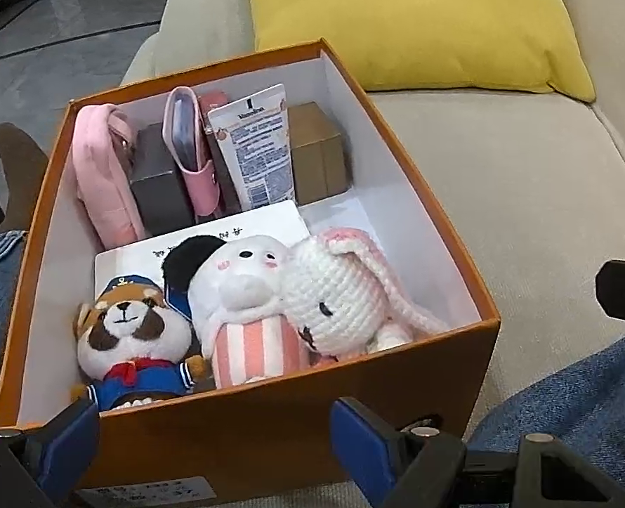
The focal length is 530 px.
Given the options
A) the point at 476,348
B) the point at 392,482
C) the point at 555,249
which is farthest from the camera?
the point at 555,249

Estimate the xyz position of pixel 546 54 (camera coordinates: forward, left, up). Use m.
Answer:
(0.590, -0.300, 0.248)

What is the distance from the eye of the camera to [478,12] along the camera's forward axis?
57.7cm

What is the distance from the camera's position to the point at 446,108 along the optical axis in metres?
0.553

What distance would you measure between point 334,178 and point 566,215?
0.653ft

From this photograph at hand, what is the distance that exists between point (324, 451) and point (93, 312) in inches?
6.06

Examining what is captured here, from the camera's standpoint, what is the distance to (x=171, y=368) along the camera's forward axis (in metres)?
0.275

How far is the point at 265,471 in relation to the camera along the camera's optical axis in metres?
0.238

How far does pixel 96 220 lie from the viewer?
34.5 centimetres

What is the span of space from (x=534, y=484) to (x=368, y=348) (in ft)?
0.544

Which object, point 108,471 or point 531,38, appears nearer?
point 108,471

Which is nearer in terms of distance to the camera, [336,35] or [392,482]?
[392,482]

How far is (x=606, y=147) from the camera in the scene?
49.4 centimetres

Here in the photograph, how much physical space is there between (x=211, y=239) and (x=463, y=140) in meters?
0.295

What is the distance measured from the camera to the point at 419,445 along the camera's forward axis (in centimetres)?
10.0

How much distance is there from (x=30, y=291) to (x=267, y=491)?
161 millimetres

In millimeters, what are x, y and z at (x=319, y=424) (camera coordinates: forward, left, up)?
(218, -4, -71)

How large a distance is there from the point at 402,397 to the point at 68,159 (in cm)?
27.5

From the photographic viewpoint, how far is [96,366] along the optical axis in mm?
270

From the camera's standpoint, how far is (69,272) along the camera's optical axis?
0.980 ft

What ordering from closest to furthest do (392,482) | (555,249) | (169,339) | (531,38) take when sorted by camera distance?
(392,482) < (169,339) < (555,249) < (531,38)

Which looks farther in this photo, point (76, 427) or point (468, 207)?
point (468, 207)

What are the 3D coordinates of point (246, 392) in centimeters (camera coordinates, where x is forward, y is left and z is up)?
(19.0, 2.3, -5.0)
